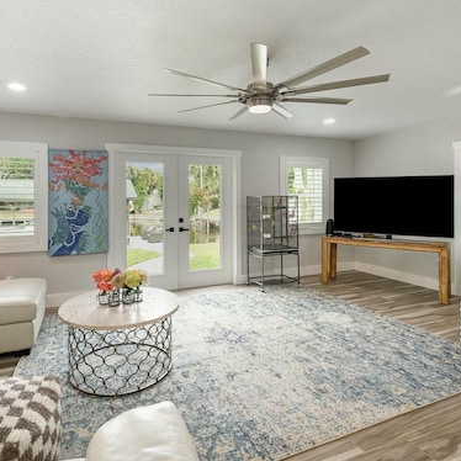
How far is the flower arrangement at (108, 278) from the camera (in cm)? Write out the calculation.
Opposite edges: (91, 275), (120, 275)
True size: about 23.1 cm
Size in pixels = 120 - 91 = 29 px
Focal length: about 320 px
Depth = focal length * true size / size in pixels = 320 * 23.1 / 29 = 254.9 cm
